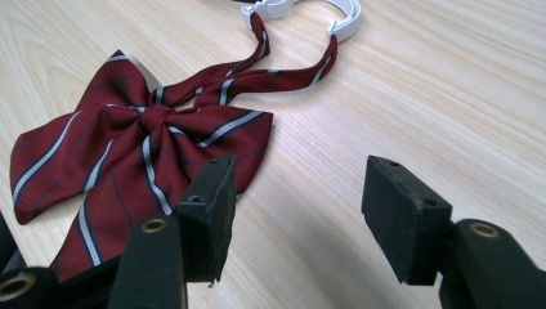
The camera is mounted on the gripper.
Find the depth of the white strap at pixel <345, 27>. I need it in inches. 7
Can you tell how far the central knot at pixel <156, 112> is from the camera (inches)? 6
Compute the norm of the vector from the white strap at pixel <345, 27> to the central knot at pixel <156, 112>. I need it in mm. 127
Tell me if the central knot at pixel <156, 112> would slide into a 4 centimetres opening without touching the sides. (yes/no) Yes.
